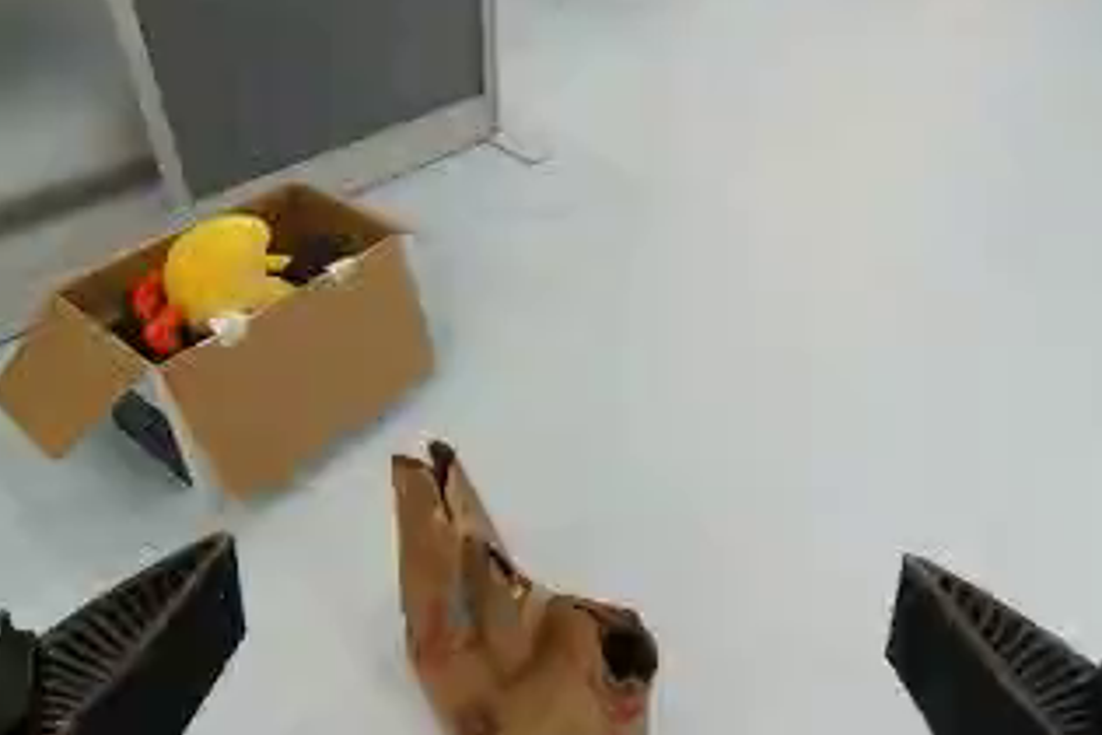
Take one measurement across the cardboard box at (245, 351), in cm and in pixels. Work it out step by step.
Actual size ~ 57.1 cm
Endpoints: (36, 440), (409, 282)
Size in the image = sqrt((409 - 36)**2 + (440 - 282)**2) = 405 px
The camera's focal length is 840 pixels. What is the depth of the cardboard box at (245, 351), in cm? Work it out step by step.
Distance = focal length * actual size / size in the image = 840 * 57.1 / 405 = 118.4 cm
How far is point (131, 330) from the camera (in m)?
1.24
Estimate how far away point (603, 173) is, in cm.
215.0
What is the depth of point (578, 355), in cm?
158.4
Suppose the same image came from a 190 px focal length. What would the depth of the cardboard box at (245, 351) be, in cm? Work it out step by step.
Distance = focal length * actual size / size in the image = 190 * 57.1 / 405 = 26.8 cm
